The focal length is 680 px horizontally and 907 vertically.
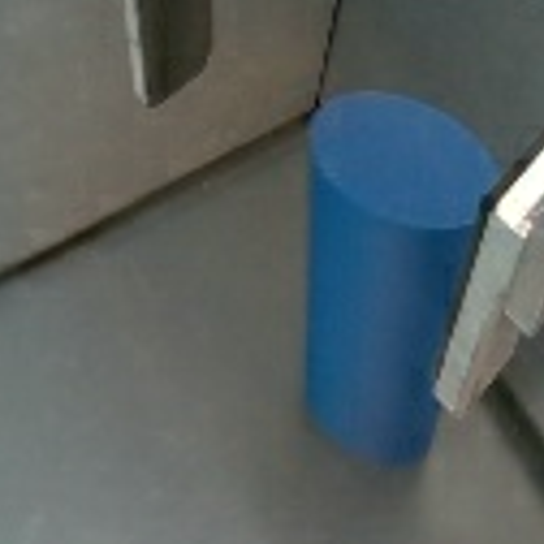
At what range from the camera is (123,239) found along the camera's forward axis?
310 millimetres

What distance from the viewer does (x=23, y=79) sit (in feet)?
0.95

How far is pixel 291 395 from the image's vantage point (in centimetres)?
26.9

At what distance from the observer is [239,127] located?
0.33 metres

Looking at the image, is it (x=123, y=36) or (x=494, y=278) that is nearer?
(x=494, y=278)

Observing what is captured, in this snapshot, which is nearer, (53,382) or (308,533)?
(308,533)

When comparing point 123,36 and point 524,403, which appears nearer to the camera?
point 524,403

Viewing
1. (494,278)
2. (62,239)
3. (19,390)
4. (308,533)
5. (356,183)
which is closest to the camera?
(494,278)

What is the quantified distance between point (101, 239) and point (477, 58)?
173 mm

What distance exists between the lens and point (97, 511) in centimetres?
24.6

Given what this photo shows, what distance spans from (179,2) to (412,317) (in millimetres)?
92

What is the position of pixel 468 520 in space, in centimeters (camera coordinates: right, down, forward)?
(7.1, 6.8, 24.2)

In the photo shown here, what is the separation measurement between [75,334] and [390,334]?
14.4 cm

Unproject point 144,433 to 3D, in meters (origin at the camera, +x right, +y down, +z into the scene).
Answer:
(-0.050, 0.048, 0.261)

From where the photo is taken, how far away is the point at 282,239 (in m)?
0.31

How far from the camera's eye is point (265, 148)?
33.6 centimetres

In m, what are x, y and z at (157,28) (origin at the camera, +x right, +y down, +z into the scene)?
(-0.027, -0.043, 0.163)

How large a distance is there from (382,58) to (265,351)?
4.62 inches

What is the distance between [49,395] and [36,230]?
5.9 centimetres

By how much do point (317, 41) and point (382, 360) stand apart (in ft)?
0.53

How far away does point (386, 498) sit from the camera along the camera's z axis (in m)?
0.25

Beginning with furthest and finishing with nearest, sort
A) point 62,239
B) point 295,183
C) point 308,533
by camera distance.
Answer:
point 295,183 > point 62,239 > point 308,533

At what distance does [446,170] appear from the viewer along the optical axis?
0.614 ft
